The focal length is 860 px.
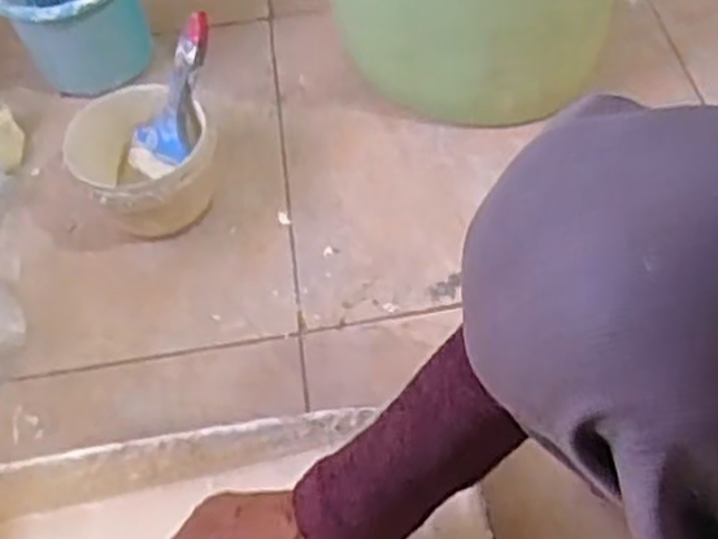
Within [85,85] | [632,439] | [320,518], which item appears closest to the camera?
[632,439]

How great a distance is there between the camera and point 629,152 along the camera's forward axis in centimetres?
22.2

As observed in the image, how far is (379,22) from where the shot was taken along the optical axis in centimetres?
73.6

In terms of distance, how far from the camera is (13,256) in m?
0.769

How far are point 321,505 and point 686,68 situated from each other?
1.845 ft

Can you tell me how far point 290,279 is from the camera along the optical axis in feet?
2.377

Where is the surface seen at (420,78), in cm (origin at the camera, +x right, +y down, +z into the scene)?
(5.6, -17.4, 77.1)

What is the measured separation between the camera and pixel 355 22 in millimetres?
762

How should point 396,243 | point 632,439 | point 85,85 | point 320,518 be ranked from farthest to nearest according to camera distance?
point 85,85 → point 396,243 → point 320,518 → point 632,439

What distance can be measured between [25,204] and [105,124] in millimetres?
129

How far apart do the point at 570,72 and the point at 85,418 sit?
51.6cm

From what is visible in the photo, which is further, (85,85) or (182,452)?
(85,85)

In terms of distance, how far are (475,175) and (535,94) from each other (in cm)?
9.5

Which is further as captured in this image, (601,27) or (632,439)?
(601,27)

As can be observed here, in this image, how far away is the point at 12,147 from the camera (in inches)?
33.26

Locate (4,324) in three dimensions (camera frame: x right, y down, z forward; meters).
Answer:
(-0.281, 0.042, 0.708)

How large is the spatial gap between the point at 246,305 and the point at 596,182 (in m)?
0.518

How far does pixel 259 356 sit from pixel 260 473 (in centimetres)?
11.2

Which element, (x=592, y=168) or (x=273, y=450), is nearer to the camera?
(x=592, y=168)

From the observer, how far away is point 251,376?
2.227 ft

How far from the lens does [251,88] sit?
0.862 metres

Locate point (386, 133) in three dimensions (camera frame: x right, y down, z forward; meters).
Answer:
(0.026, -0.129, 0.807)

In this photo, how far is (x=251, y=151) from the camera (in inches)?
31.86
